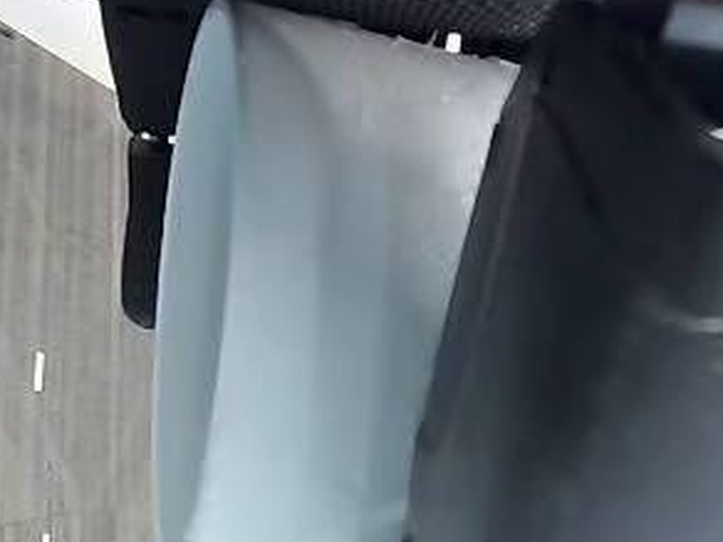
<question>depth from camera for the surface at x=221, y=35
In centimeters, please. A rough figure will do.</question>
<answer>Approximately 10 centimeters.</answer>
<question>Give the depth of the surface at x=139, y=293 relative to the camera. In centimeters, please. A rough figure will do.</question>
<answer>Approximately 16 centimeters.</answer>
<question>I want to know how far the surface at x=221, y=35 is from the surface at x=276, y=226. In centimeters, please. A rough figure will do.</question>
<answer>Approximately 3 centimeters.</answer>
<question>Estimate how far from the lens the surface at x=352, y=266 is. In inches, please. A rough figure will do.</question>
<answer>Approximately 4 inches.</answer>
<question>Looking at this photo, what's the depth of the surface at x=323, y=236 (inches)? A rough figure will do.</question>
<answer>Approximately 4 inches.</answer>
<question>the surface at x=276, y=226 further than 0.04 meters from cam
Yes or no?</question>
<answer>Yes.</answer>
